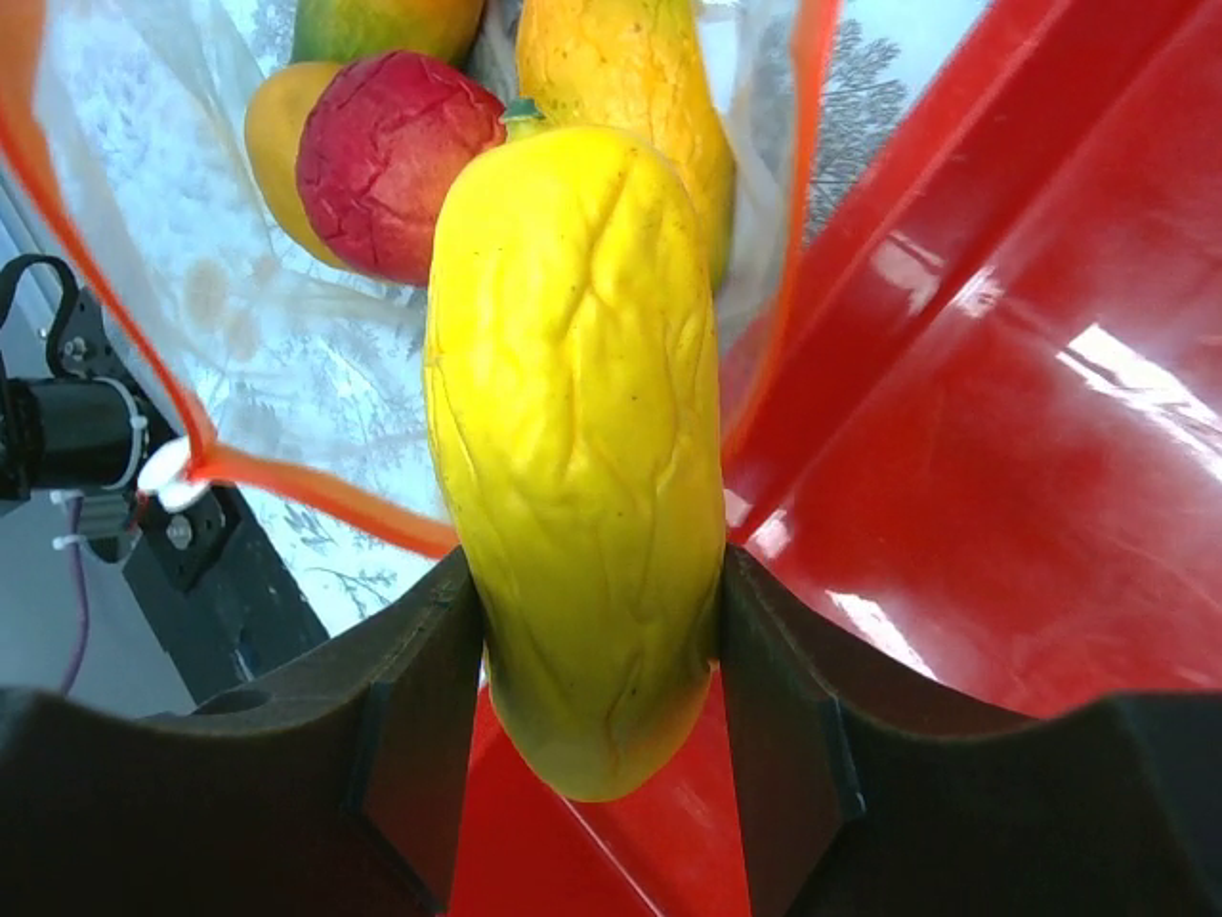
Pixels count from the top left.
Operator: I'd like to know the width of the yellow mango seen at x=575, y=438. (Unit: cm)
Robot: 4.4 cm wide.
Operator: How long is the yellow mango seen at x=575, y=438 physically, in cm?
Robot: I'd put the yellow mango seen at x=575, y=438 at 11.2 cm.
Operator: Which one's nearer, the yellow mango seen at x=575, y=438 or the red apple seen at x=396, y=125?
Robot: The yellow mango, I think.
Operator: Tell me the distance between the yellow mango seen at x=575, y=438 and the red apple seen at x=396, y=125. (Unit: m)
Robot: About 0.140 m.
